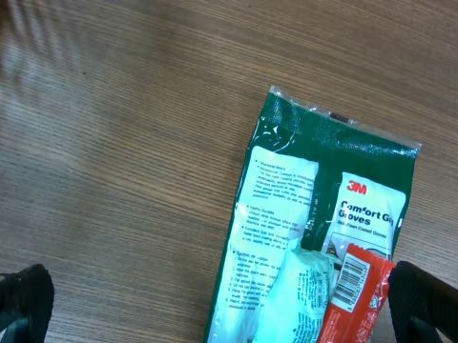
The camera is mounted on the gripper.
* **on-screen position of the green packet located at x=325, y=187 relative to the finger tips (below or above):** Above.
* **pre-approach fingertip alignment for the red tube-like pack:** 8.3 cm right / 7.6 cm down.
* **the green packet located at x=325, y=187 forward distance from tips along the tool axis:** 13.2 cm.
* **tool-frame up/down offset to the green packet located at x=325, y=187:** 4.0 cm down.
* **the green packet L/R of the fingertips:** Right.
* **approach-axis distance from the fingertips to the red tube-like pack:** 6.6 cm.
